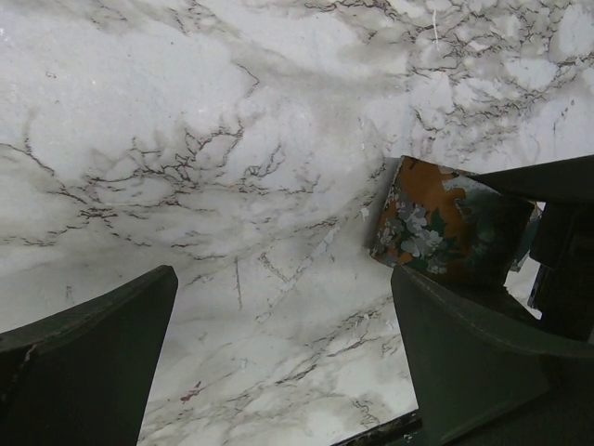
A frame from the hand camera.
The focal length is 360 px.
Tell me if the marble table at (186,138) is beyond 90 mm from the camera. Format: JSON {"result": true}
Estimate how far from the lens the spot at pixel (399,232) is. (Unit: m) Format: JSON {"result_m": 0.229}
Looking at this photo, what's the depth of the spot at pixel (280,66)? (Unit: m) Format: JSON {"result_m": 0.198}
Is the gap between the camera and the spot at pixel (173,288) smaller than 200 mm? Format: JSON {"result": true}
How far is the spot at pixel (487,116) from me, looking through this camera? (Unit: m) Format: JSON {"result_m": 0.290}
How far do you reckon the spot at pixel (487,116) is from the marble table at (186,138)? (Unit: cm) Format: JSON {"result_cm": 23.9}
